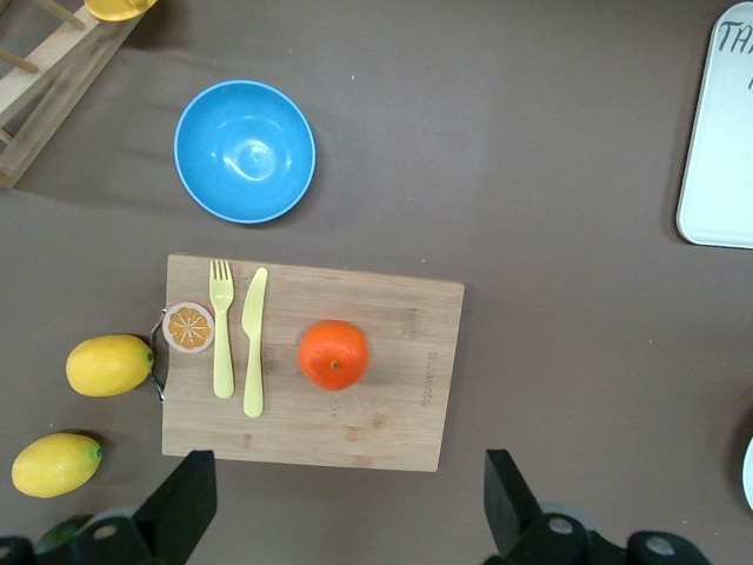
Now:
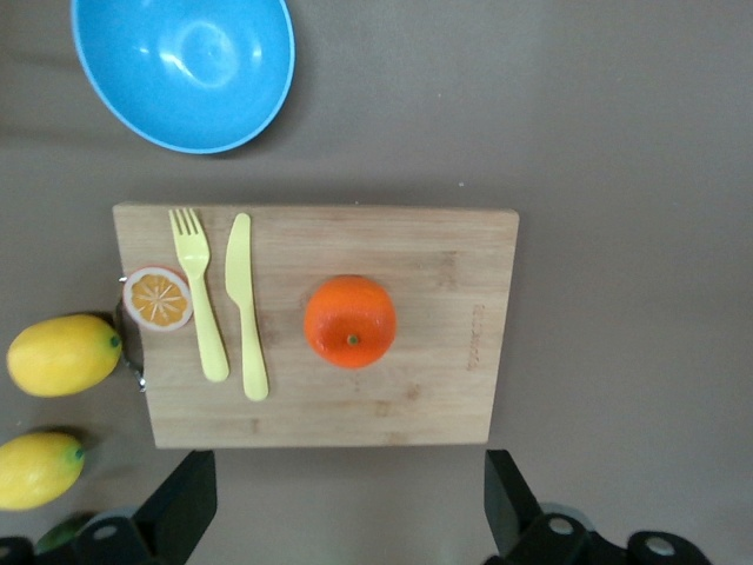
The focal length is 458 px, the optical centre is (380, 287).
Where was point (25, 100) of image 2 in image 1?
[122, 178]
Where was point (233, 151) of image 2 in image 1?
[262, 223]
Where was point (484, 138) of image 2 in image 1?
[440, 230]
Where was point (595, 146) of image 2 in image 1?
[520, 242]
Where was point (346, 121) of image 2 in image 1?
[344, 210]
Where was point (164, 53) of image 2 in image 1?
[225, 157]
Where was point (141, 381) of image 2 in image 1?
[161, 395]
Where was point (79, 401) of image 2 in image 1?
[105, 409]
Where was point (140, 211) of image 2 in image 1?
[188, 260]
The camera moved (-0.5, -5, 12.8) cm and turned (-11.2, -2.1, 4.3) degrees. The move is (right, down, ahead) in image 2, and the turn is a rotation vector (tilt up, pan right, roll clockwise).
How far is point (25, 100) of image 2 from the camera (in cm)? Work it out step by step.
Same point in image 1: (122, 178)
Lens distortion: small
With the camera's turn undone = (122, 178) rotated by (11.2, 2.1, -4.3) degrees = (117, 102)
Shift in x = 117 - 25 = 92 px
Pixels from centre = 117 - 380 = -263 px
Depth = (focal length * move right - pixels from centre * move ahead) / shift = (458 * (-0.5) - (-263) * 12.8) / 92 = (-229 - (-3366.4)) / 92 = 3137.4 / 92 = 34.1 cm
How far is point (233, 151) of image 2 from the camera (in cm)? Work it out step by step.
Same point in image 1: (262, 223)
Lens distortion: small
With the camera's turn undone = (262, 223) rotated by (11.2, 2.1, -4.3) degrees = (267, 138)
Shift in x = 267 - 233 = 34 px
Pixels from centre = 267 - 380 = -113 px
Depth = (focal length * move right - pixels from centre * move ahead) / shift = (458 * (-0.5) - (-113) * 12.8) / 34 = (-229 - (-1446.4)) / 34 = 1217.4 / 34 = 35.8 cm
